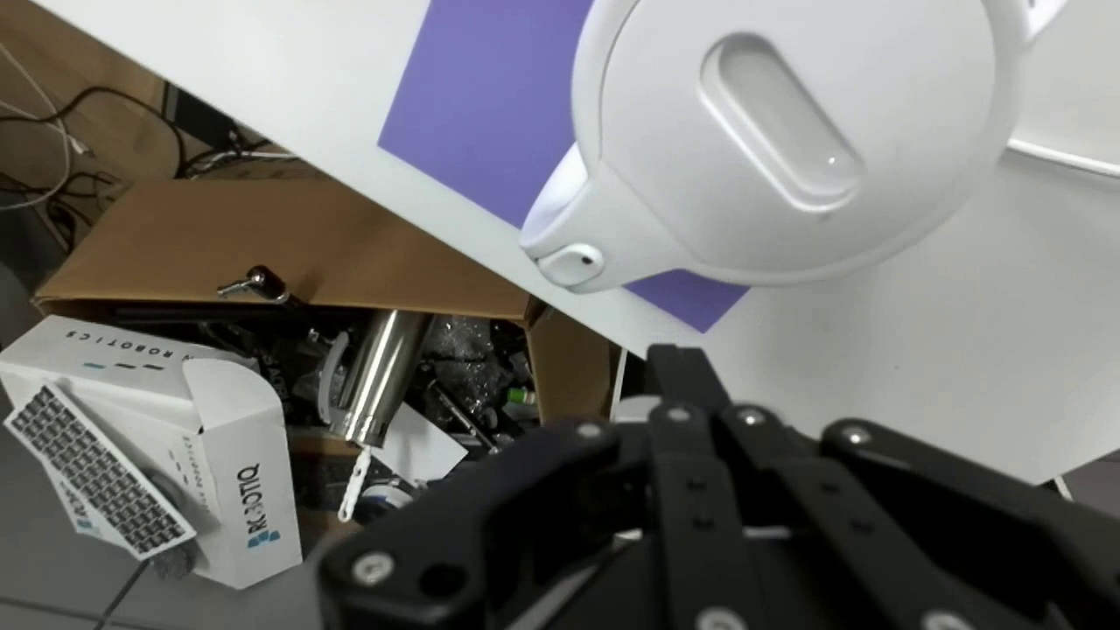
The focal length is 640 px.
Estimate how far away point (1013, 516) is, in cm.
9.8
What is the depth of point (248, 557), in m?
1.079
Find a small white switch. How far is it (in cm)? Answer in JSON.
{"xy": [573, 263], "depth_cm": 23.6}
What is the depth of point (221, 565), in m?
1.081
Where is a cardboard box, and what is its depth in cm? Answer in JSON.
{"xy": [185, 408], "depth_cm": 87.7}
